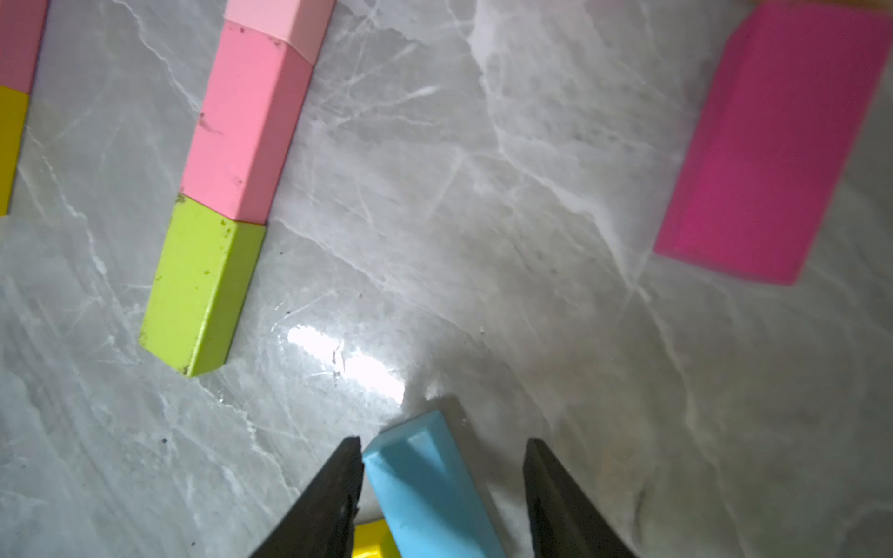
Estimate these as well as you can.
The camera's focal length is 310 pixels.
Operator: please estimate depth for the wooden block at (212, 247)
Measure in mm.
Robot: Roughly 116 mm from the viewpoint.
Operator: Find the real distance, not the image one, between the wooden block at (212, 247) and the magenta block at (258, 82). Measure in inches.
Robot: Estimated: 2.3 in.
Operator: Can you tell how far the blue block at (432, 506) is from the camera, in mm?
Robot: It's roughly 99 mm from the lens.
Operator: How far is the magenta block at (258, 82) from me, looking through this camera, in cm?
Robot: Roughly 10.8 cm.
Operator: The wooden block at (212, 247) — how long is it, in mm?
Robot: 60 mm end to end.
